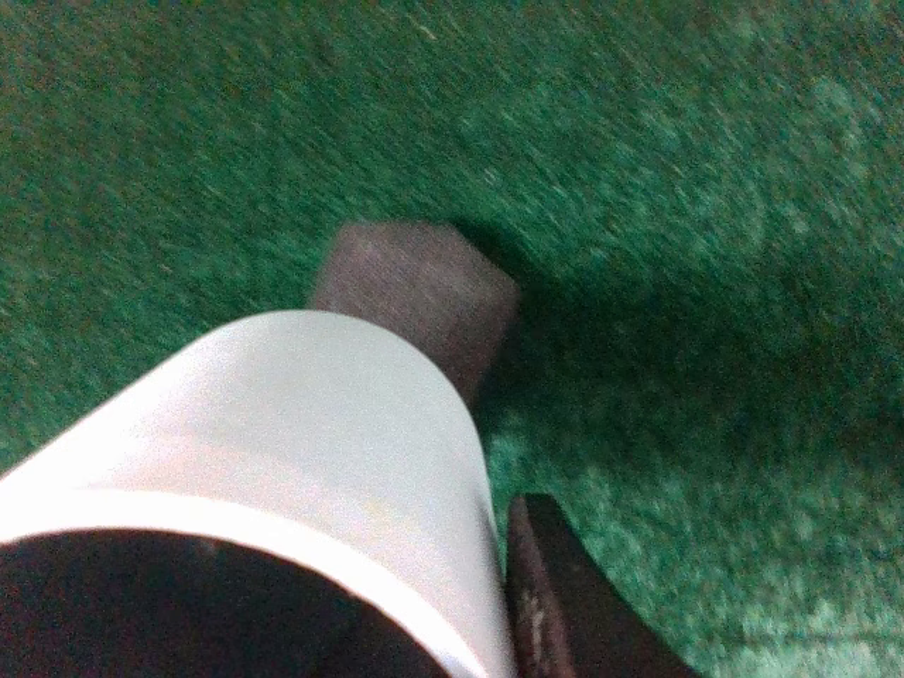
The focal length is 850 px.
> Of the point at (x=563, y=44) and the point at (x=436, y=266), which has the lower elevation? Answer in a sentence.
The point at (x=563, y=44) is lower.
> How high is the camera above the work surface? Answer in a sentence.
It's 10.4 inches up.
